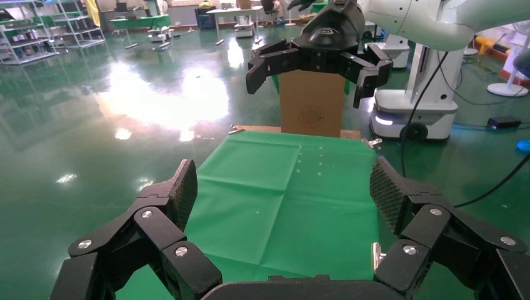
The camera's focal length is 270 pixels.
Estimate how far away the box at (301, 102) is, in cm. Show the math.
Actual size ≈ 32.6 cm
Endpoints: (280, 100), (342, 106)
Size in the image = √((342 − 280)² + (106 − 100)²) = 62 px
Depth = focal length × actual size ÷ size in the image = 270 × 32.6 ÷ 62 = 142.0 cm
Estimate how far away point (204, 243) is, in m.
0.62
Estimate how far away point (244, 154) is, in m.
0.91
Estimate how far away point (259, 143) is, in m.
0.97
